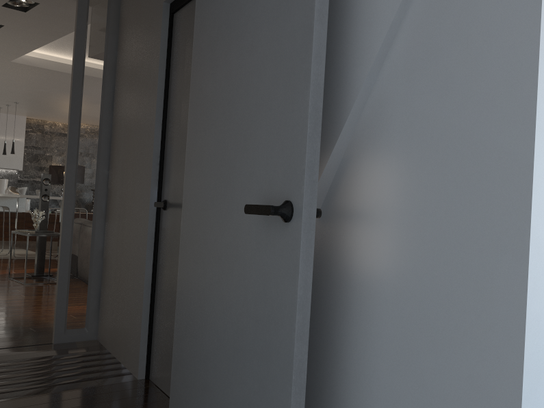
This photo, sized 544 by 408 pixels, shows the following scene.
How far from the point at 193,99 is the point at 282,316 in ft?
3.50

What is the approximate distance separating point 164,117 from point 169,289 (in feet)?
3.14

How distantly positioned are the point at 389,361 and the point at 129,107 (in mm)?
2999

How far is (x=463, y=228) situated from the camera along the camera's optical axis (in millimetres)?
1268

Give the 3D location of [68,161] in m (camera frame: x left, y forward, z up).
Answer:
(1.34, 4.31, 0.28)

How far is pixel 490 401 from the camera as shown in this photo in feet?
3.84

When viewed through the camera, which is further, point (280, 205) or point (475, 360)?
point (280, 205)

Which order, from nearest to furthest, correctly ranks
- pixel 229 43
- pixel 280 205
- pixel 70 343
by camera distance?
pixel 280 205, pixel 229 43, pixel 70 343

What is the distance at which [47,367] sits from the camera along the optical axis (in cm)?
368

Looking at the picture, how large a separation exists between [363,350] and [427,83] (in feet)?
2.34

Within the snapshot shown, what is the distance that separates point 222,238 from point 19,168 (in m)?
11.3

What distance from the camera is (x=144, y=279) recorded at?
3.48 meters

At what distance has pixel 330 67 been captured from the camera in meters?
1.73

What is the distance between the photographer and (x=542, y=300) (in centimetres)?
112

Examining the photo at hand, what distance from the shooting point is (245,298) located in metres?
1.83

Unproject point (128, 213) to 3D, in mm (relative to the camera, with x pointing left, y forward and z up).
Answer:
(869, 3894, -57)

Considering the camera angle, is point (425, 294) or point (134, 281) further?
point (134, 281)

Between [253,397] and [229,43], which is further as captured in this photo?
[229,43]

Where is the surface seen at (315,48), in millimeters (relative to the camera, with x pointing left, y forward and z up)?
(-112, 1563, 404)

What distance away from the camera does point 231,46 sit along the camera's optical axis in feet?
6.74

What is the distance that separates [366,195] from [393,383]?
0.49m

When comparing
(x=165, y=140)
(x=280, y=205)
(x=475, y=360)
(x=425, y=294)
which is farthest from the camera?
(x=165, y=140)

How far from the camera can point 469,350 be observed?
4.04 feet
